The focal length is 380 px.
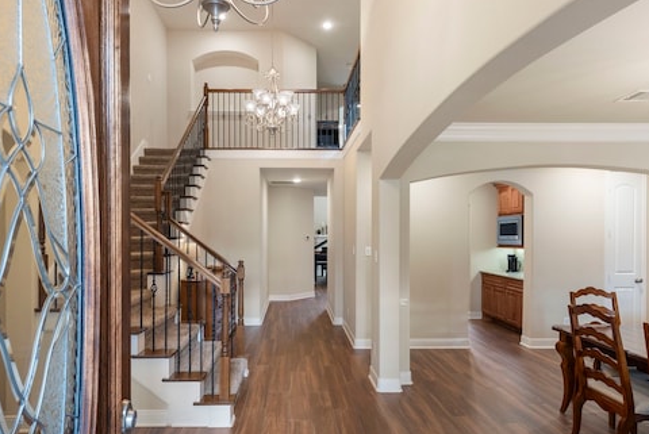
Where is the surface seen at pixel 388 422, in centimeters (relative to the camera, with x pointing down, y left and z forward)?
(166, -51, 301)

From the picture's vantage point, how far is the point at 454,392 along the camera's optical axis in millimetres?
3661

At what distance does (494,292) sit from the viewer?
6560 mm

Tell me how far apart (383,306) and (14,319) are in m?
3.45

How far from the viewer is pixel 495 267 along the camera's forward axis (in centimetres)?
709

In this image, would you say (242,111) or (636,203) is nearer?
(636,203)

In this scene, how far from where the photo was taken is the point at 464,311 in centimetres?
531

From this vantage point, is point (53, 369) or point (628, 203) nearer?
point (53, 369)

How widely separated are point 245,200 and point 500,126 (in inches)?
159

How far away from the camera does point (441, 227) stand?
5380 mm

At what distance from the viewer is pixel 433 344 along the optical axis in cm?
521

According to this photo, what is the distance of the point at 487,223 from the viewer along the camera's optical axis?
7044 mm

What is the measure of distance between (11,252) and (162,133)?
7.70 metres

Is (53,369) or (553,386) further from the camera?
(553,386)

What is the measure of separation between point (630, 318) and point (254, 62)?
8.09m

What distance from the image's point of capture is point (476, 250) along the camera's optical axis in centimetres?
707

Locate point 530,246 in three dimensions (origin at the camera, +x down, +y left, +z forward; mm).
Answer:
(423, -2794, 5360)

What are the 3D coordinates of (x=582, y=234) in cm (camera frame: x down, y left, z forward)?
(26, -349, 541)

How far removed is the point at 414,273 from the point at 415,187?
119cm

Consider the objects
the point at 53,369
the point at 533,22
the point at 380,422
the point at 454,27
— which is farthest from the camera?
the point at 380,422

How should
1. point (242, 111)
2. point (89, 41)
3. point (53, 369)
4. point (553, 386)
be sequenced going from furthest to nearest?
point (242, 111) > point (553, 386) > point (89, 41) > point (53, 369)

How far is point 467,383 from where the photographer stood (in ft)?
12.8

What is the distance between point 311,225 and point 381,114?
585cm
